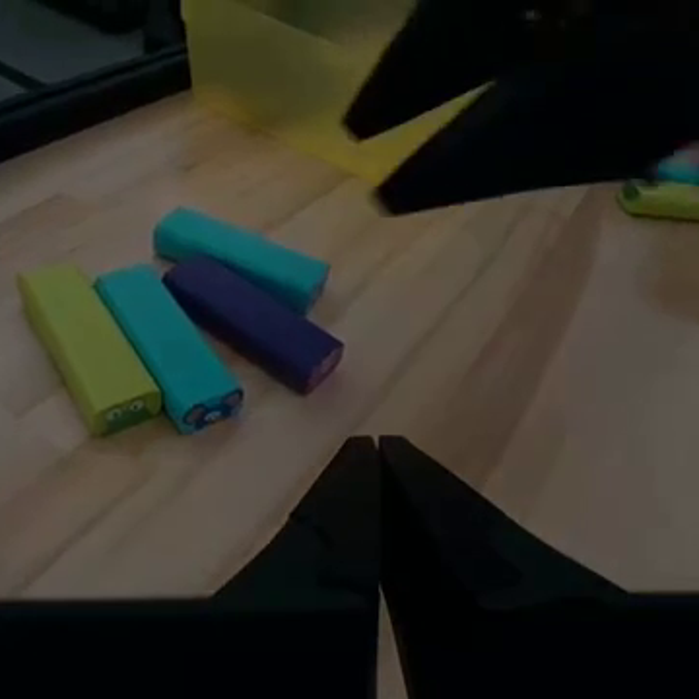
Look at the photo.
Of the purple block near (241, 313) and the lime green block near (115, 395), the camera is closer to the lime green block.
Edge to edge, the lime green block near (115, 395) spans twenty-four millimetres.
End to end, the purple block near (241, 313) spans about seventy-eight millimetres.
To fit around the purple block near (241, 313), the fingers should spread twenty-six millimetres.
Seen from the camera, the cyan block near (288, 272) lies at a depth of two hundred sixty-eight millimetres.
